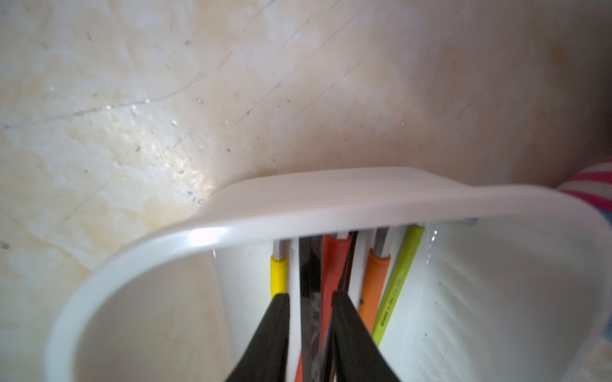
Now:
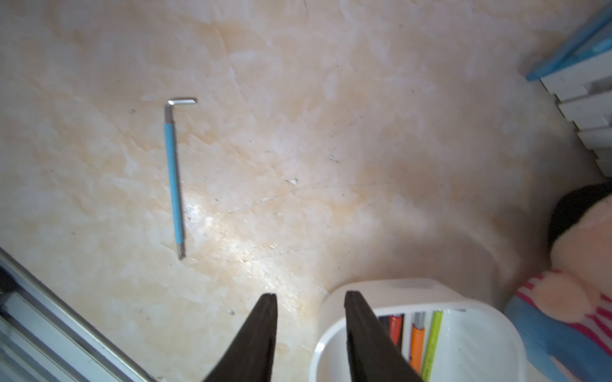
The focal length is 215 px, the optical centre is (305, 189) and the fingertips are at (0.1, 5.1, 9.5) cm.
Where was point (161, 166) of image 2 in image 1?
out of view
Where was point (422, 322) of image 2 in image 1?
[386, 245]
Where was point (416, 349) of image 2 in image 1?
[373, 286]
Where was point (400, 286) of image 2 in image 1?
[353, 177]
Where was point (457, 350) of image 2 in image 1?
[437, 283]
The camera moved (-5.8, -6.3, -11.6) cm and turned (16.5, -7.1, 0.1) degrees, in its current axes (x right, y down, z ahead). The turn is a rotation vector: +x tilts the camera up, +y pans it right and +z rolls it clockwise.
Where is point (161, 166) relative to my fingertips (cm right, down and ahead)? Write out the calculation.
Same point in image 1: out of view, so can't triangulate
Depth by eye ~ 21.5 cm
Right of the camera = (x - centre x) * depth / focal length = (161 - 305) * 21.5 / 215 = -14.4 cm
Down from the camera = (y - centre y) * depth / focal length = (166 - 189) * 21.5 / 215 = -2.3 cm
Offset = (right, down, depth) - fingertips = (-14.4, -2.3, 21.5) - (0.1, 5.1, 9.5) = (-14.5, -7.4, 12.0) cm
Would closing now pinch that exact spot? no
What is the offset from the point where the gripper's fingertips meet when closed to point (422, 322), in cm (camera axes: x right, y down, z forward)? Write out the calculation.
Same point in image 1: (386, 245)
Lens distortion: small
With the camera's turn undone = (386, 245) rotated by (-16.5, 7.1, -0.1) degrees = (432, 325)
Shift in x = 432 - 422 = 10 px
Pixels from centre = 432 - 305 = 127 px
Depth = (focal length * move right - pixels from centre * move ahead) / shift = (215 * (-5.8) - 127 * (-11.6)) / 10 = (-1247 - (-1473.2)) / 10 = 226.2 / 10 = 22.6 cm
Right of the camera ~ 12.3 cm
Down from the camera ~ 13.0 cm
Offset = (right, down, depth) - fingertips = (12.3, 13.0, 22.6) - (0.1, 5.1, 9.5) = (12.2, 7.9, 13.1) cm
Would closing now pinch that exact spot? no
